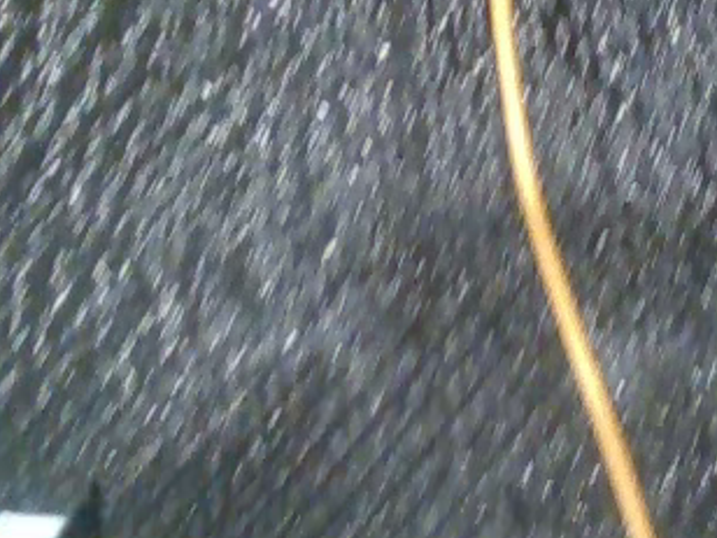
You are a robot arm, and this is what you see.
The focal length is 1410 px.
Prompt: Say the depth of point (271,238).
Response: 45.0 cm

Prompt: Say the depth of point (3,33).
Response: 46.5 cm

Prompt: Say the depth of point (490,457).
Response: 43.5 cm

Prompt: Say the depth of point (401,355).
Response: 44.1 cm

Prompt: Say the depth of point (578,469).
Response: 43.2 cm

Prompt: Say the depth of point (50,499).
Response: 44.2 cm

